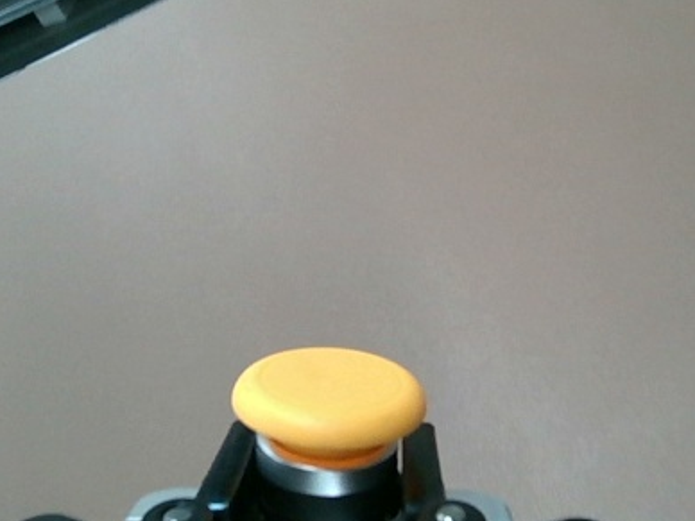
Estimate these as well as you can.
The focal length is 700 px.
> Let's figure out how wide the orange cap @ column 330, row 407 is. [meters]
0.035 m
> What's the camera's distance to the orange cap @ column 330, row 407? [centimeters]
12.1 cm
